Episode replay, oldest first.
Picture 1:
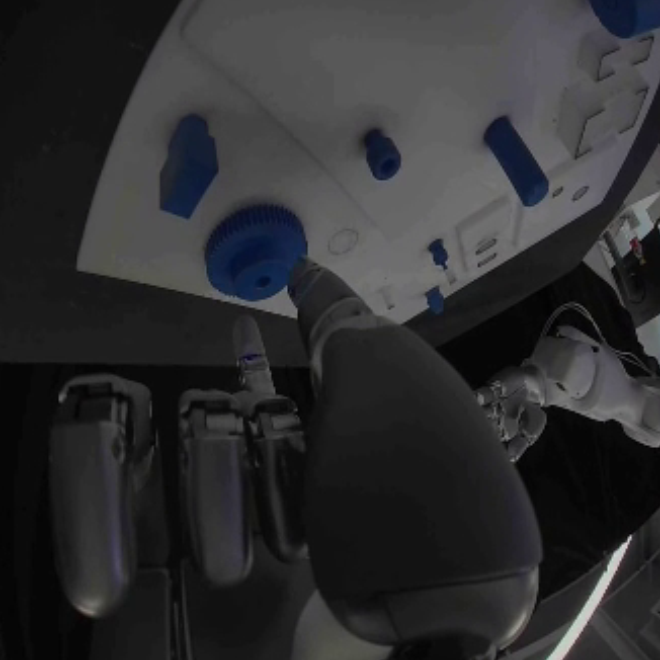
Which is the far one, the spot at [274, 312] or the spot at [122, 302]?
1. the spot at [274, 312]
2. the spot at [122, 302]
1
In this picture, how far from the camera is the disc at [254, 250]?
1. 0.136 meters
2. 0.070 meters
1
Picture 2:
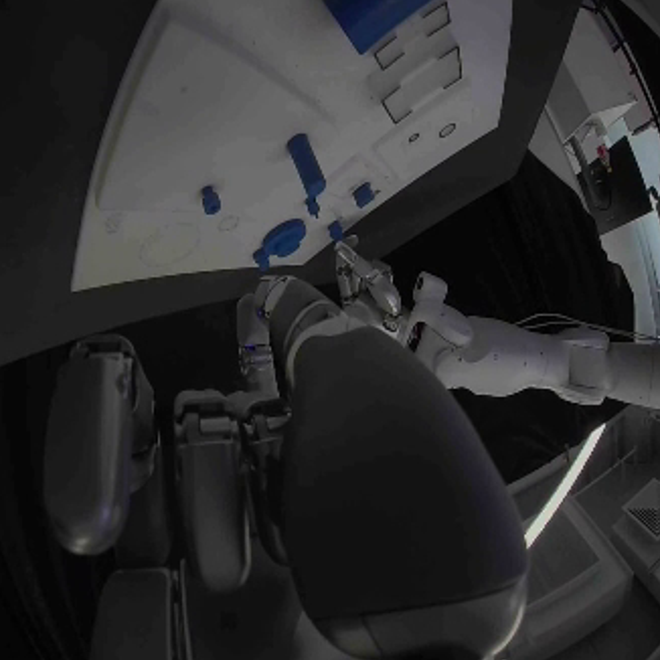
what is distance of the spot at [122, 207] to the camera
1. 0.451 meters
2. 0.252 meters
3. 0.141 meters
3
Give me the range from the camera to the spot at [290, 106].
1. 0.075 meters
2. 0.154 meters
2
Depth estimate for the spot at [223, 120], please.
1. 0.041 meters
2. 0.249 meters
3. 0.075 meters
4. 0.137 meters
4
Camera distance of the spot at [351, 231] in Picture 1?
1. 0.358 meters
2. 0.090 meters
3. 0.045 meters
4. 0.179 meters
4
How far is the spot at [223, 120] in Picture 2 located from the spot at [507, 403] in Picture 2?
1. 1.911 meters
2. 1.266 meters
2
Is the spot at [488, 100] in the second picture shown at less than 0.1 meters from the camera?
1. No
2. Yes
1
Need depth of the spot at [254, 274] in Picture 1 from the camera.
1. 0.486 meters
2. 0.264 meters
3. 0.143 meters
3
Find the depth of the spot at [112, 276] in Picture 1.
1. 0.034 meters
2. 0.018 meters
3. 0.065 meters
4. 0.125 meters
4
